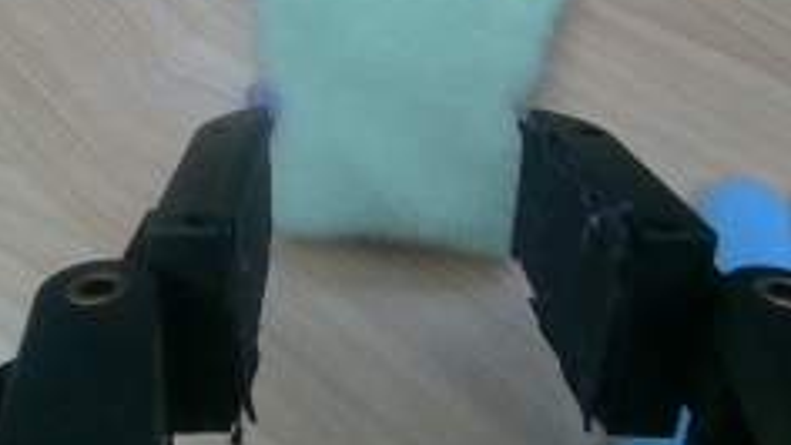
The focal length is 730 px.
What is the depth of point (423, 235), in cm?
16.2
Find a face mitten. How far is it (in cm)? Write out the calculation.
Position in the image: (407, 21)
Endpoints: (260, 45), (537, 74)
Size in the image = sqrt((537 - 260)**2 + (74 - 45)**2) = 279 px
Actual size ~ 7.1 cm
Depth = focal length * actual size / size in the image = 730 * 7.1 / 279 = 18.6 cm
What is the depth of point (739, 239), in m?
0.17
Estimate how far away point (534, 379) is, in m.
0.16
